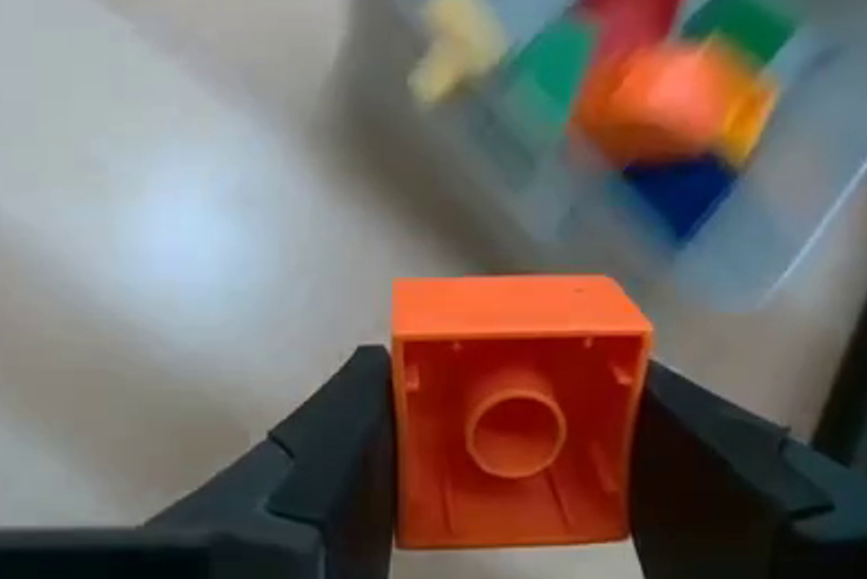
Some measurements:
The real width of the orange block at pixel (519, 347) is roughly 2.9 cm.
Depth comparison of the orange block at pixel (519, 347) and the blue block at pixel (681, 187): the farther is the blue block.
